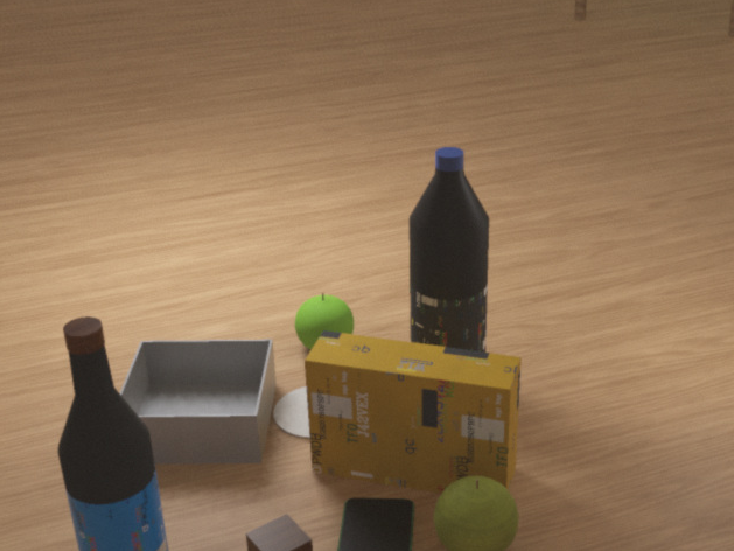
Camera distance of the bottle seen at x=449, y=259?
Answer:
around 114.1 centimeters
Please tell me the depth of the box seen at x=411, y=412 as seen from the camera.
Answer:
around 108.1 centimeters
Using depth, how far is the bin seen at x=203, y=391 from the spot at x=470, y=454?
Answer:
around 37.0 centimeters
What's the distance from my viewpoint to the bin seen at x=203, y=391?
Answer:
around 129.4 centimeters
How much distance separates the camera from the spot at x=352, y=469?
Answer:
around 114.1 centimeters
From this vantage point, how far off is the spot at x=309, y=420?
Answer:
around 112.5 centimeters
